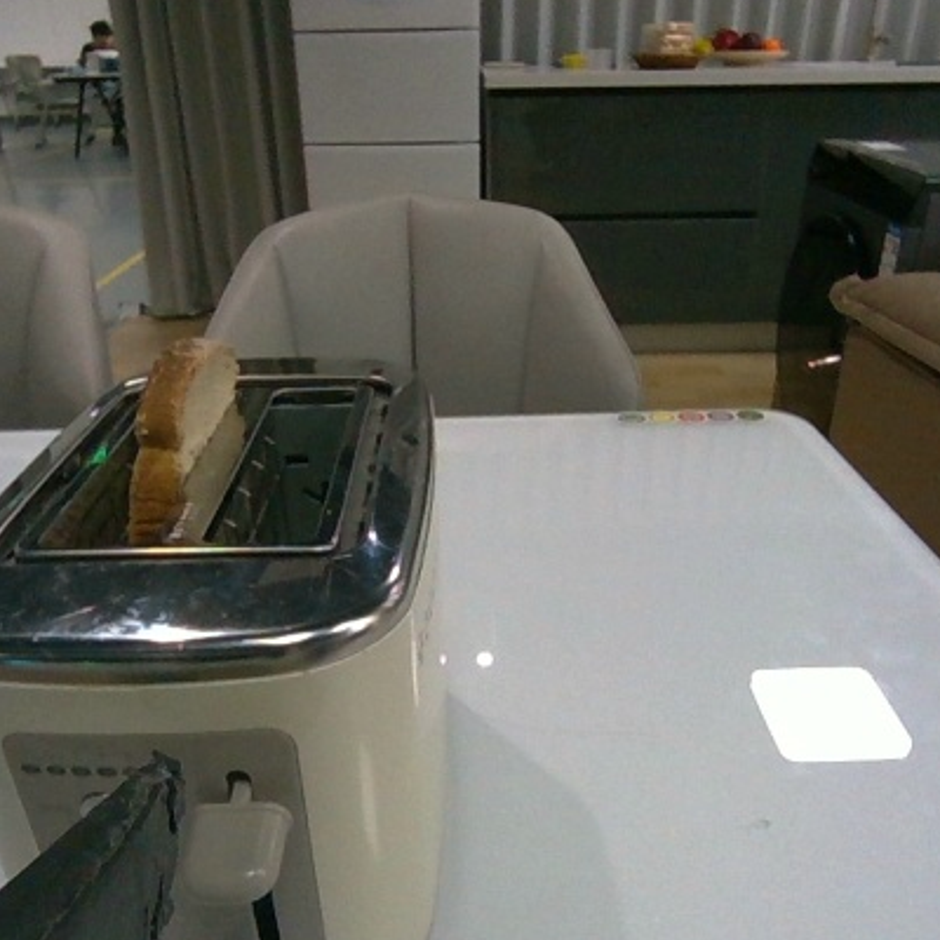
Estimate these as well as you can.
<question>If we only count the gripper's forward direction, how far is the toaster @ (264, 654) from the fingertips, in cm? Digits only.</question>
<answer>12.8</answer>
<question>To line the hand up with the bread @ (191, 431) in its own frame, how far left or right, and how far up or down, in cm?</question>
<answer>left by 10.2 / down by 5.9</answer>
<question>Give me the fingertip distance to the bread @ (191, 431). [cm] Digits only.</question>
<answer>26.5</answer>
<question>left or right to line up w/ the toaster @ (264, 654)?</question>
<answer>left</answer>
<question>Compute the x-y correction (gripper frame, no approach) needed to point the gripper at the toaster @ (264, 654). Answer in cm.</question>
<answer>left by 5.9 / down by 7.8</answer>
